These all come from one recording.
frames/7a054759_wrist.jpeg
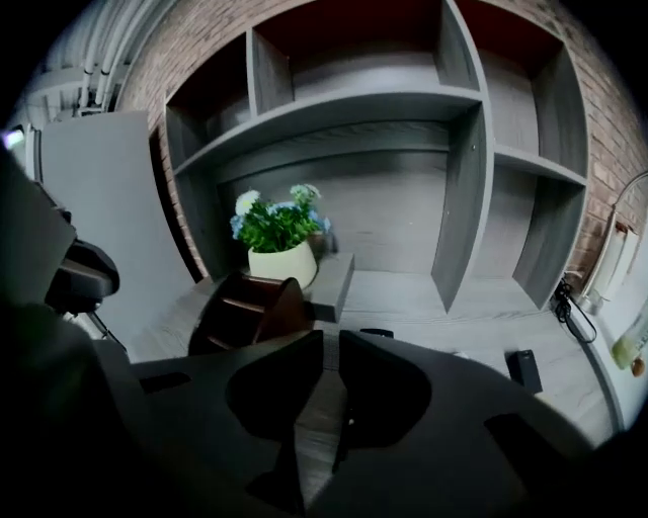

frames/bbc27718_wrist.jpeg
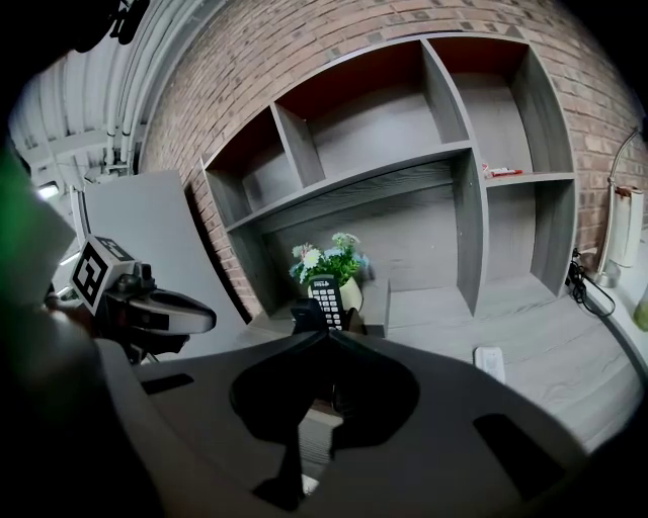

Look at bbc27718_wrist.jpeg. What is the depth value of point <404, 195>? ~0.33 m
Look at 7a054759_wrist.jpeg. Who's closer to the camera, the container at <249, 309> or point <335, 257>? the container at <249, 309>
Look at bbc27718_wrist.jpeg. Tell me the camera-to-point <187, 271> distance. ~0.59 m
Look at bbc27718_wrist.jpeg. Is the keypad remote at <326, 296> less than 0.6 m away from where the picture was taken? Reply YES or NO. YES
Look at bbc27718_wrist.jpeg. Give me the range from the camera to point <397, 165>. ~0.23 m
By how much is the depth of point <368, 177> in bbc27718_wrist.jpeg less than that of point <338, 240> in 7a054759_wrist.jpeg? 0.07 m
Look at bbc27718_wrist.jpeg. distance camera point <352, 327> ~0.24 m
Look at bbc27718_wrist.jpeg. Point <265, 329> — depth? ~0.46 m
